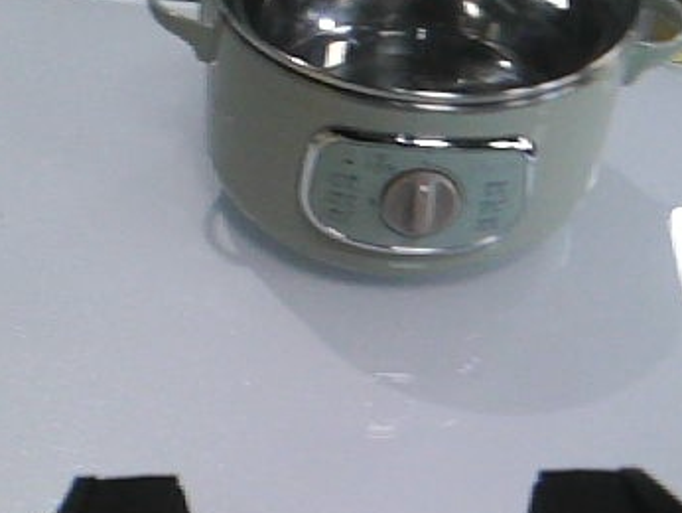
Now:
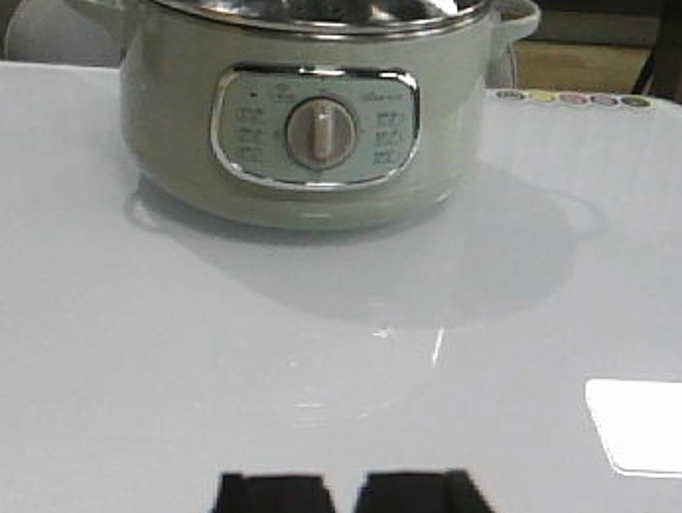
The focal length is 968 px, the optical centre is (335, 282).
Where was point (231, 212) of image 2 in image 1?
[318, 259]
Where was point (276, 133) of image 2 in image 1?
[372, 200]
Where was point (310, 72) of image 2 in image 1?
[413, 142]
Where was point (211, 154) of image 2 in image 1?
[299, 208]
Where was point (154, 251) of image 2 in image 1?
[235, 293]
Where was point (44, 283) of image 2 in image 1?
[121, 336]
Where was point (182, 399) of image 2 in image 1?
out of view
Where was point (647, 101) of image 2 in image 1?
out of view
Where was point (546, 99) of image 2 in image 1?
out of view
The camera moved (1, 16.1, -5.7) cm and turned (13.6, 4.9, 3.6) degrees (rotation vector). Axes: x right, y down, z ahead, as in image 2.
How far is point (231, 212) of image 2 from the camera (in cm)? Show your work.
Match in image 1: (318, 259)
Lens distortion: small
Without the rotation = (318, 259) rotated by (-13.6, -4.9, -3.6) degrees = (239, 496)
Parallax in y = 496 - 212 = 284 px
Pixels from centre = 496 - 282 = 214 px
Depth = (focal length · move down - pixels from centre · move ahead) / parallax = (968 · 16.1 - 214 · (-5.7)) / 284 = (15584.8 - (-1219.8)) / 284 = 16804.6 / 284 = 59.2 cm
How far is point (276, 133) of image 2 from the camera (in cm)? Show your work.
Match in image 1: (372, 200)
Lens distortion: small
Without the rotation = (372, 200) rotated by (-13.6, -4.9, -3.6) degrees = (291, 432)
Parallax in y = 432 - 133 = 299 px
Pixels from centre = 432 - 282 = 150 px
Depth = (focal length · move down - pixels from centre · move ahead) / parallax = (968 · 16.1 - 150 · (-5.7)) / 299 = (15584.8 - (-855)) / 299 = 16439.8 / 299 = 55.0 cm
